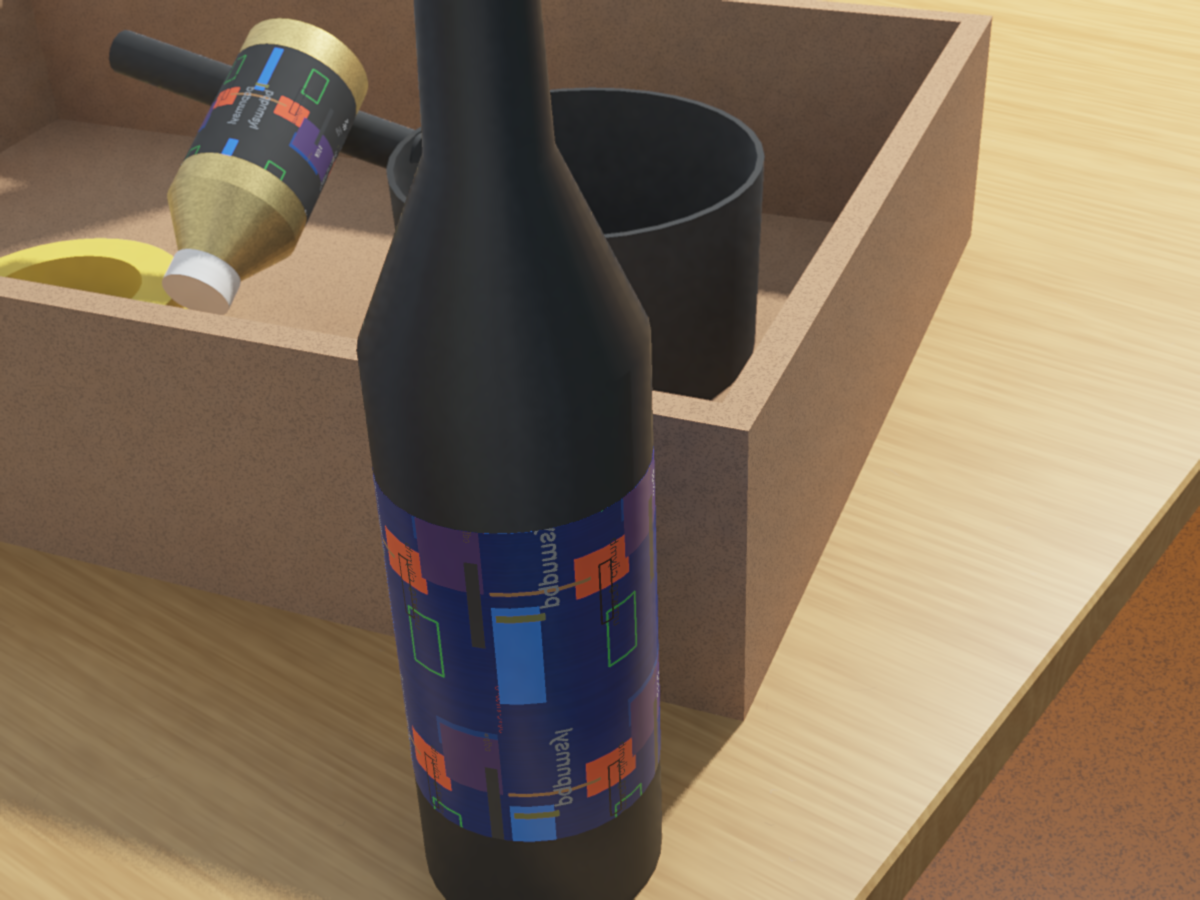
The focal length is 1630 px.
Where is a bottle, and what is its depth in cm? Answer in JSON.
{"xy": [260, 160], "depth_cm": 69.1}
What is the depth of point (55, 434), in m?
0.62
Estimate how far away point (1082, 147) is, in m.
0.96
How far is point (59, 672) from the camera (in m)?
0.60
